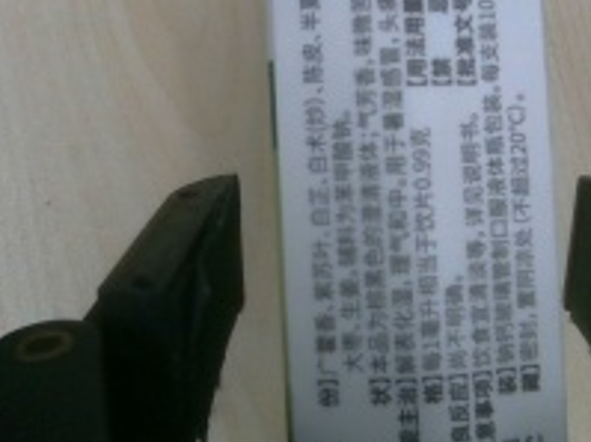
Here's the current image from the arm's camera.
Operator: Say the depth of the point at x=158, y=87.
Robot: 0.155 meters
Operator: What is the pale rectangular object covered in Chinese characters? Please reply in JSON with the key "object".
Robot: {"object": "medicine box"}
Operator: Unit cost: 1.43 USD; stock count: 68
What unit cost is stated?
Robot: The stated unit cost is 1.43 USD.
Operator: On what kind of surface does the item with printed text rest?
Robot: On a light wood-grain surface.
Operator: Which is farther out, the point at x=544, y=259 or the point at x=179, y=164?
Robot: the point at x=179, y=164
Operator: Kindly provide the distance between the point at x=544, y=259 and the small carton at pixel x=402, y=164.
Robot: 0.017 meters
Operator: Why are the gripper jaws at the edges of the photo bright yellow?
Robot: The gripper jaws are not bright yellow; they are black.
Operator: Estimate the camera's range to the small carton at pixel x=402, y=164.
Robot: 0.063 meters
